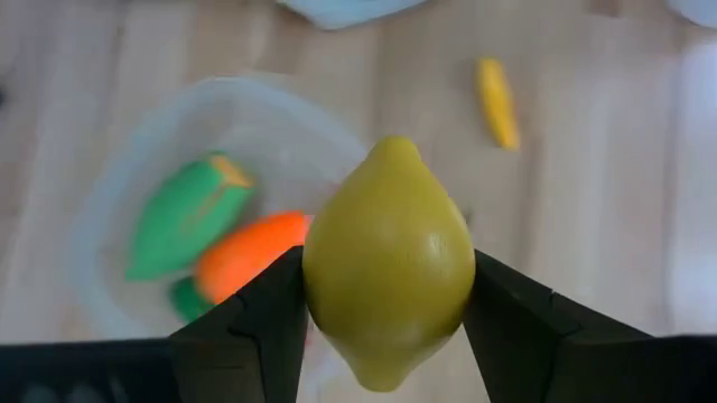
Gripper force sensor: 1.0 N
Q1. the depth at point column 371, row 353 in inches? Answer in JSON.
A1. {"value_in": 3.1}

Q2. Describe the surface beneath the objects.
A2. The objects are on a light brown, wood-look surface.

Q3. Distance of point column 21, row 336 from the lens in inches? Answer in JSON.
A3. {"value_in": 9.6}

Q4. Which one is more in the foreground, the orange carrot at column 242, row 256 or the yellow lemon at column 390, row 263? Answer in JSON.
A4. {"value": "yellow lemon"}

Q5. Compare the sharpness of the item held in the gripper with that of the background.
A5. The held item is fairly sharp, while the background is blurred.

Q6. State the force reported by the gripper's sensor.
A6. The gripper force sensor reads 1.0 N.

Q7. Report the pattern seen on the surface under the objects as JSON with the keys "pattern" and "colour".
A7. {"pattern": "wood planks", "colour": "light brown"}

Q8. Could you figure out which of point column 111, row 56 and point column 415, row 278 is farther away? Answer in JSON.
A8. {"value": "point column 111, row 56"}

